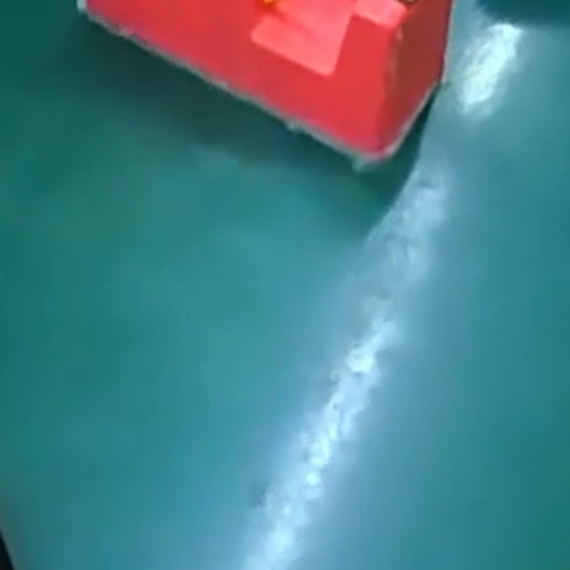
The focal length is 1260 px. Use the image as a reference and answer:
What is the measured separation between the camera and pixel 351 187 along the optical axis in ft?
1.46

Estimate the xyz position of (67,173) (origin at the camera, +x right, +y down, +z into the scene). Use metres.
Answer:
(-0.081, -0.042, 0.464)

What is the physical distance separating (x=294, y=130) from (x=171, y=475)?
5.15 inches

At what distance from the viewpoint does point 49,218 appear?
45.8cm

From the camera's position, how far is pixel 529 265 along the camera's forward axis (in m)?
0.42

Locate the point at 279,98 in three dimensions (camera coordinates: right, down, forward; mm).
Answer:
(-2, -65, 436)

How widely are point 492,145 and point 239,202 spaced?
9.3 cm

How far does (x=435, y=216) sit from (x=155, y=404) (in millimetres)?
121

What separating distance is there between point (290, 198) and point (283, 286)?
0.108ft

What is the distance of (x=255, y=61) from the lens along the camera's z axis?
1.406ft

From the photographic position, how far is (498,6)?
18.44 inches

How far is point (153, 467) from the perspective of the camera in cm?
45.6

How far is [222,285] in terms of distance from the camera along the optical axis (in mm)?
457

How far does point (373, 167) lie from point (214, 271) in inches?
2.72

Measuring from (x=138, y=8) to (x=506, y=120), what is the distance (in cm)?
13.8

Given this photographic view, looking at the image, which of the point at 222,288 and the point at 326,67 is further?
the point at 222,288

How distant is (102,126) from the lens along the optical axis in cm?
46.8

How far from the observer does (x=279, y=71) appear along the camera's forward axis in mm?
426

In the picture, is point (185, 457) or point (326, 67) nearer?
point (326, 67)

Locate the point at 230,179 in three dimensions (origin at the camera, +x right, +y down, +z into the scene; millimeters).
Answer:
(-20, -38, 452)
